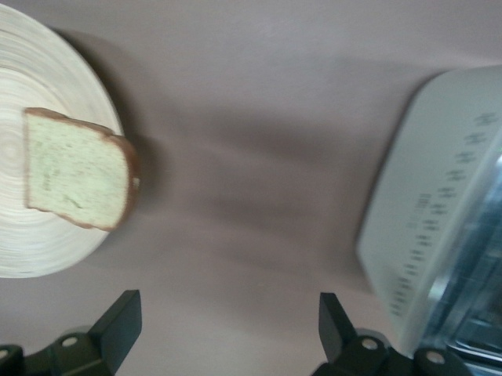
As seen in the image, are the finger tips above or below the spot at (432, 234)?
below

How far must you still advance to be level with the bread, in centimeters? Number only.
19.4

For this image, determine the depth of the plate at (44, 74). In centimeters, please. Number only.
34.2

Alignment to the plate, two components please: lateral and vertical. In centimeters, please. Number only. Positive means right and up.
-22.5, +16.9

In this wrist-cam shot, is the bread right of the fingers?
no

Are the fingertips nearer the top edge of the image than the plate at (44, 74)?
no

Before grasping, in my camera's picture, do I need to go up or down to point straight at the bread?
up

